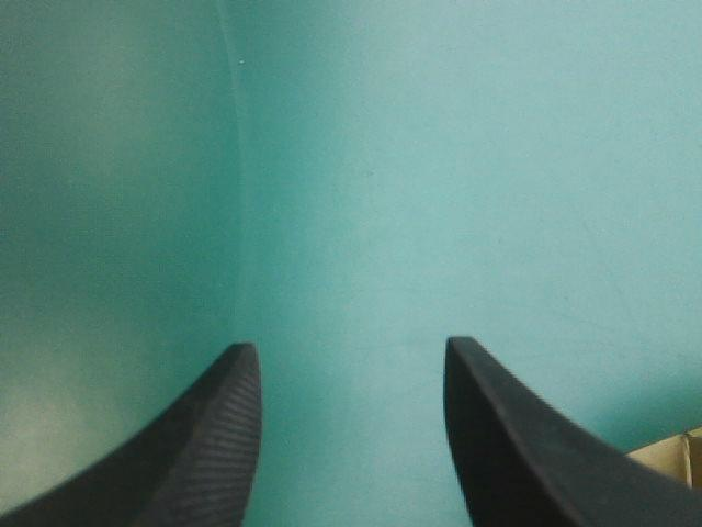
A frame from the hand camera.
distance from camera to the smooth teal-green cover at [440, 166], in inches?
13.5 in
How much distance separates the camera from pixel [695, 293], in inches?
13.7 in
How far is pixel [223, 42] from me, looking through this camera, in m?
0.342 m
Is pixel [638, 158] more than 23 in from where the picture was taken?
No
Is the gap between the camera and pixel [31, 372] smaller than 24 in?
Yes
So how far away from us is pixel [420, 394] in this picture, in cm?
30.7 cm
